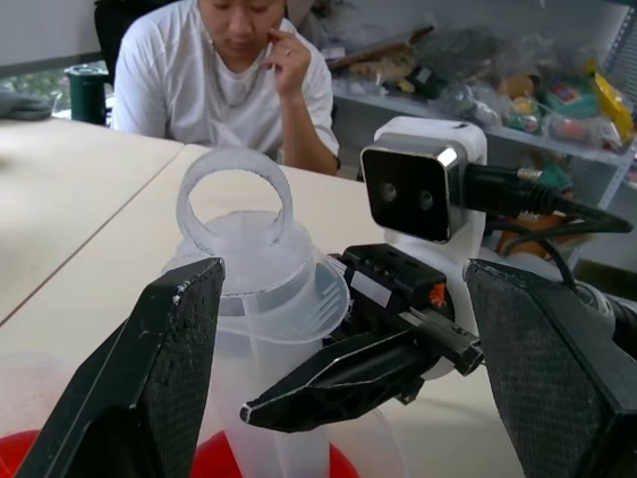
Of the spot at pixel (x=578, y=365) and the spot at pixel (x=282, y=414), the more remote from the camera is the spot at pixel (x=282, y=414).
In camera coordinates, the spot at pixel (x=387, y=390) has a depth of 14.7 cm.
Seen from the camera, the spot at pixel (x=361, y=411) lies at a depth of 14.1 cm.
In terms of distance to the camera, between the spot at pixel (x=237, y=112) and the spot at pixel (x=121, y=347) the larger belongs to the spot at pixel (x=237, y=112).
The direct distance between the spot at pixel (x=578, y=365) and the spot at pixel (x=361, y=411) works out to 8.8 cm.
